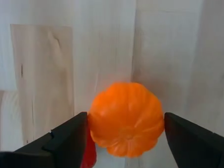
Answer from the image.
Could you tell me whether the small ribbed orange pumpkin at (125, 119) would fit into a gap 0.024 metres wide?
Nope.

